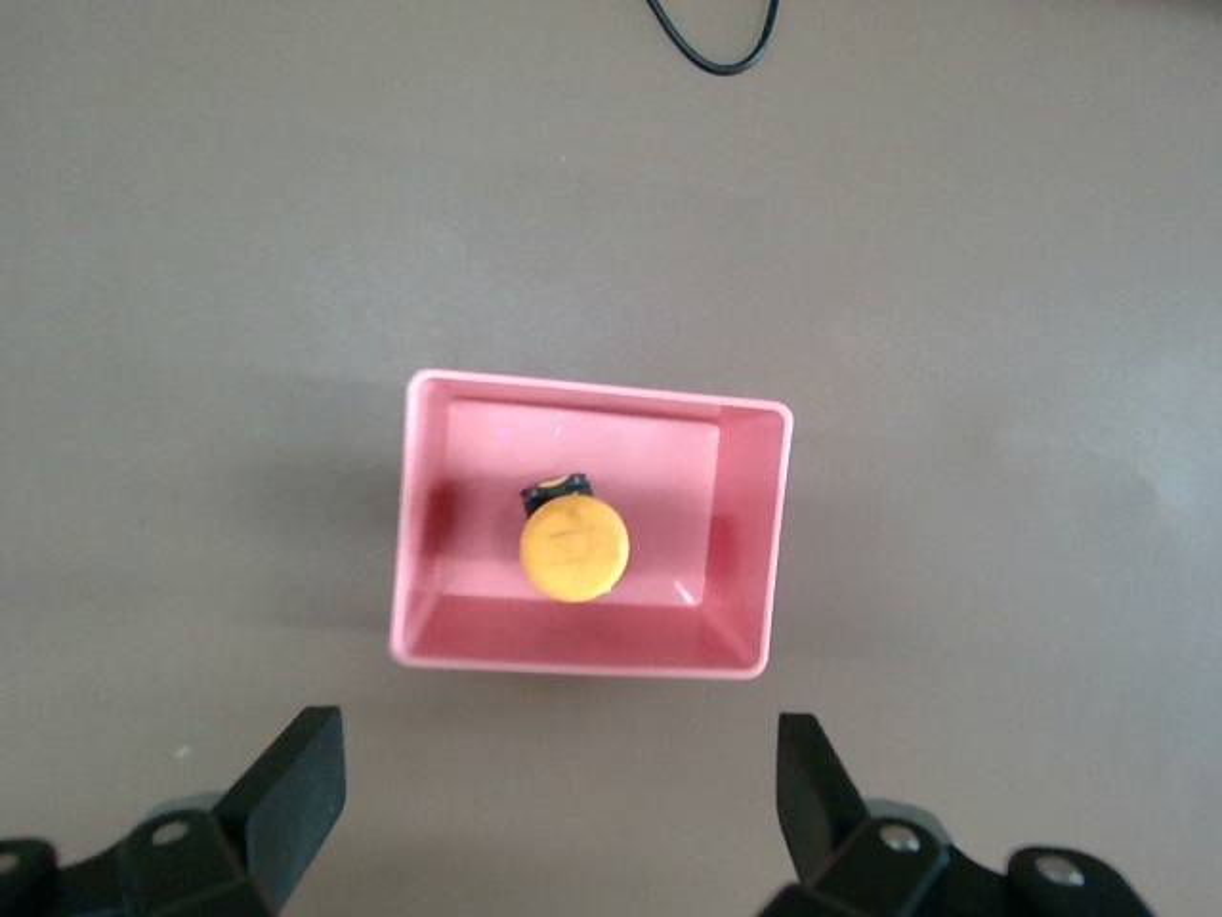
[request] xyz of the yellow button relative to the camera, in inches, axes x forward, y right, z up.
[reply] (10.4, -0.6, -1.1)
